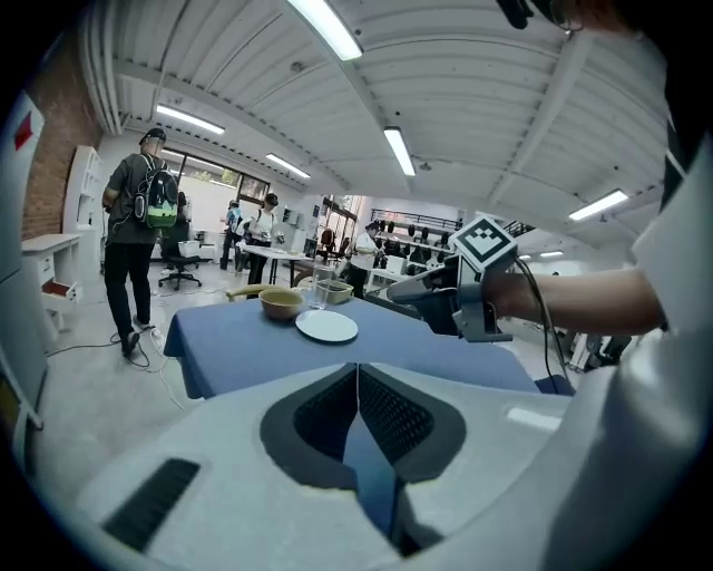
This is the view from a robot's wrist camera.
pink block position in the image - no pink block visible
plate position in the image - (325,326)
